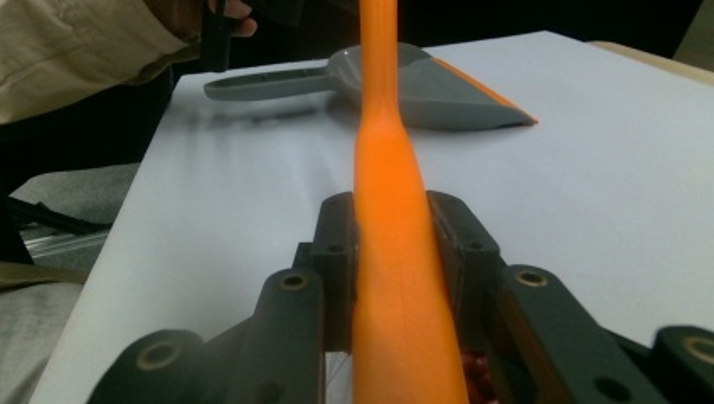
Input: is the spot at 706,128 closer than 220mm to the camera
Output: No.
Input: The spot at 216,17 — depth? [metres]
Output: 0.291m or so.
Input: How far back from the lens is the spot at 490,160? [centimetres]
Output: The spot at 490,160 sits about 25.3cm away.
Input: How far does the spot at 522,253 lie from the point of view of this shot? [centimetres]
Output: Somewhere near 18.3cm.
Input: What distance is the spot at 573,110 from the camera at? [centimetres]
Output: Approximately 31.0cm.
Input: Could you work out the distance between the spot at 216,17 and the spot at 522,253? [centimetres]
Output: Around 28.2cm, point to point.
